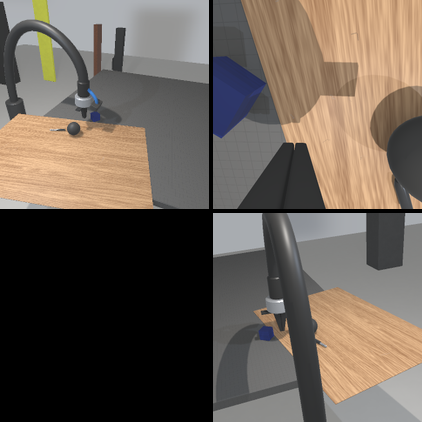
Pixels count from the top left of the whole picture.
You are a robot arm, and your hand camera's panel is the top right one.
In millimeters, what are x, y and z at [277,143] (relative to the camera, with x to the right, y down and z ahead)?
(-37, 36, 130)

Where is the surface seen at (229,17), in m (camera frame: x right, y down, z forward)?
(-0.061, -0.060, 0.094)

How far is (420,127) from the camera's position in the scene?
0.291 feet

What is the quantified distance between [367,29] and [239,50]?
0.298 ft

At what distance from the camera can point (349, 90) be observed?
11.1cm

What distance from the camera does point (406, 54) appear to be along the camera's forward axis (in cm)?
10.2

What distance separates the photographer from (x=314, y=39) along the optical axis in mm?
98

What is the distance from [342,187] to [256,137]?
98 mm

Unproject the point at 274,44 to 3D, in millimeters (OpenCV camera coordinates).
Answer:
(-31, -42, 99)

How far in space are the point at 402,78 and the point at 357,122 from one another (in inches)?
1.79

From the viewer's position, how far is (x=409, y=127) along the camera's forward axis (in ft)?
0.307

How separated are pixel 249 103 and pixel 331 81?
61 millimetres

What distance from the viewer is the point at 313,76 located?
0.107 metres

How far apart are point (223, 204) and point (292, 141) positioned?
0.403ft

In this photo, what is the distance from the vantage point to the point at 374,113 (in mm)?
118

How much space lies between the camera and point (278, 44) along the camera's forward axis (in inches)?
3.91

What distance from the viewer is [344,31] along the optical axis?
0.319 feet

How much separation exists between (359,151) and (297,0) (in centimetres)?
12.5
